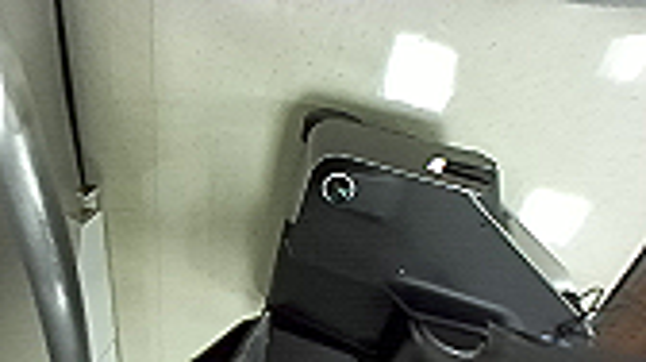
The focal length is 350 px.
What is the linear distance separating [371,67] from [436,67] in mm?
139

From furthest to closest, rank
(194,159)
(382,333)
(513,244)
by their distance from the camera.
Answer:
(194,159) > (382,333) > (513,244)

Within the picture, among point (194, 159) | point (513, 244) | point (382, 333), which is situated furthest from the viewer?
point (194, 159)

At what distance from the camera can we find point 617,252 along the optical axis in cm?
89.8

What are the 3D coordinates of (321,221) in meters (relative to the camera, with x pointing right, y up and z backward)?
(-0.002, -0.070, -0.598)

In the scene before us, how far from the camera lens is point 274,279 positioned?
29.30 inches

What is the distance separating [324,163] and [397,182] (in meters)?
0.118

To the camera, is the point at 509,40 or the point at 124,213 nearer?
the point at 509,40

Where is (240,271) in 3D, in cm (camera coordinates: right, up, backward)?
(-24.1, -26.6, -102.1)

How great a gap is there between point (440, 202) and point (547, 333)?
0.988ft

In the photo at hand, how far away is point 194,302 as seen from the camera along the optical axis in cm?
109.0

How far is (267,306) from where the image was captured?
2.543ft

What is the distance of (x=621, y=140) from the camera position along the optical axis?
2.562 ft

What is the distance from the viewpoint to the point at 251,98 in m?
0.798

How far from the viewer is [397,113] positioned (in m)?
0.787

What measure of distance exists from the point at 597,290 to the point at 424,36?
2.707ft

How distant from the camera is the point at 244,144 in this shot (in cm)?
84.7

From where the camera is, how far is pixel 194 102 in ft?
2.664

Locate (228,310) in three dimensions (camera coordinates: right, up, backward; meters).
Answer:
(-0.295, -0.408, -1.096)

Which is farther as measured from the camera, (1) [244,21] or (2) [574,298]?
(1) [244,21]

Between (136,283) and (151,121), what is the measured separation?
21.20 inches

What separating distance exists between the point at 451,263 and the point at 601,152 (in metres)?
0.520

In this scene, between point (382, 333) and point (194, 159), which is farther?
point (194, 159)
